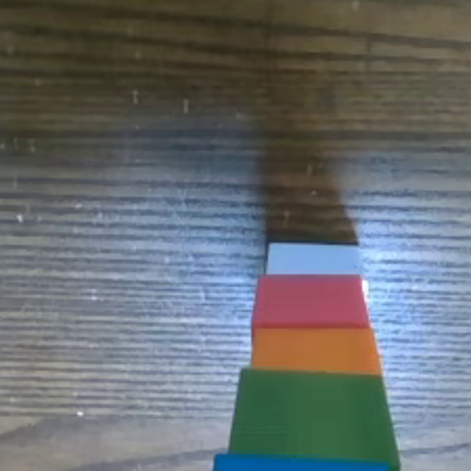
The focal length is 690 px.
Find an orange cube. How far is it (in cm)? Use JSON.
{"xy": [325, 350], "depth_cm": 14.0}
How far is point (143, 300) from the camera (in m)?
0.201
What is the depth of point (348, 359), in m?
0.137
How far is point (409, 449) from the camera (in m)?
0.225
